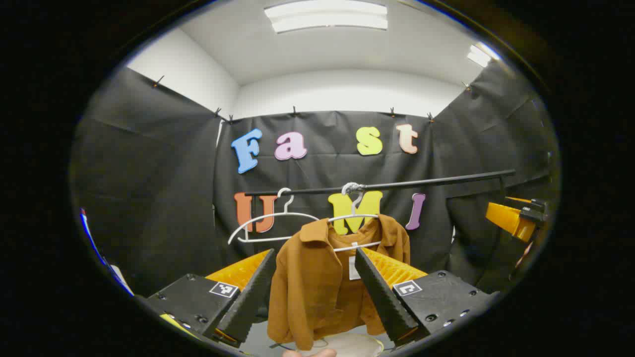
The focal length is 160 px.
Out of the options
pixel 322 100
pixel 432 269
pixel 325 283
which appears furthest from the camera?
pixel 322 100

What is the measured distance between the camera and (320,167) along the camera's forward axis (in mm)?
942

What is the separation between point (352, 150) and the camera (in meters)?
0.940

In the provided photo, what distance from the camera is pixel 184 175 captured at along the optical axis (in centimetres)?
69.9

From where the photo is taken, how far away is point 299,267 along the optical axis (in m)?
0.281

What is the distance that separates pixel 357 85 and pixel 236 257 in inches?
91.35

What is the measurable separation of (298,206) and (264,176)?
308 mm

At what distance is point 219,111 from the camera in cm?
106.8

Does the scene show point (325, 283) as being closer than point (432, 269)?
Yes

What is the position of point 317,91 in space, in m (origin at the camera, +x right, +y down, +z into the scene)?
(0.004, -1.227, 1.629)

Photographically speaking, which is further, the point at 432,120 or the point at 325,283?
the point at 432,120

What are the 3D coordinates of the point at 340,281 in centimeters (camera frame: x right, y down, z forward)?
(5.3, 26.4, 29.0)

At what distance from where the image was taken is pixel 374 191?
2.770 feet

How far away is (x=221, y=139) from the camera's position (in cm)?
100.7

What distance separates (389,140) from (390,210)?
0.507 metres

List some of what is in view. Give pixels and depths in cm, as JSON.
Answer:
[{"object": "black metal rail", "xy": [397, 184], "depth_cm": 31.0}, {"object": "rust-brown collared shirt", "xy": [322, 282], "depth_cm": 28.1}]

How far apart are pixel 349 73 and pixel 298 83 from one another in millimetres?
730

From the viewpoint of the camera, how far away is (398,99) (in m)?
1.466
